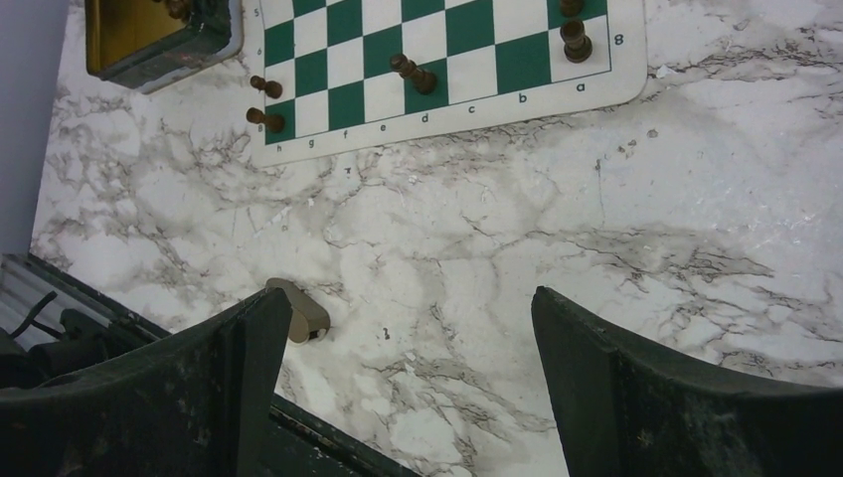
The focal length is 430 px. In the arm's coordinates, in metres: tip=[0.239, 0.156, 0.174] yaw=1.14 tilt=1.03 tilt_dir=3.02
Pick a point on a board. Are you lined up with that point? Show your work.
Board: pixel (487, 42)
Spot straight below the gripper: (524, 286)
Offset right in the image ≈ -0.019 m
Offset up in the image ≈ 0.173 m
Image right, in the arm's axes = (cos(yaw), sin(yaw)) = (cos(1.14), sin(1.14)) = (0.418, 0.909)
Image up, in the arm's axes = (-sin(yaw), cos(yaw)) = (-0.909, 0.418)
Move = offset right × image right + offset up × image up = -0.019 × (0.418, 0.909) + 0.173 × (-0.909, 0.418) = (-0.165, 0.055) m
Target = tip + move = (0.239, 0.156) + (-0.165, 0.055) = (0.074, 0.211) m
Length of the move = √((-0.165)² + 0.055²) = 0.174 m
Lined up (within 0.02 m)? 0.174 ≥ 0.02, so no
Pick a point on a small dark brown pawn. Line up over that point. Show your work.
Small dark brown pawn: pixel (273, 121)
Spot straight below the gripper: (524, 286)
Offset right in the image ≈ -0.211 m
Offset up in the image ≈ 0.143 m
Image right, in the arm's axes = (cos(yaw), sin(yaw)) = (cos(1.14), sin(1.14)) = (0.418, 0.909)
Image up, in the arm's axes = (-sin(yaw), cos(yaw)) = (-0.909, 0.418)
Move = offset right × image right + offset up × image up = -0.211 × (0.418, 0.909) + 0.143 × (-0.909, 0.418) = (-0.218, -0.132) m
Target = tip + move = (0.239, 0.156) + (-0.218, -0.132) = (0.021, 0.024) m
Length of the move = √((-0.218)² + (-0.132)²) = 0.255 m
Already lined up (within 0.02 m)? 0.255 ≥ 0.02, so no
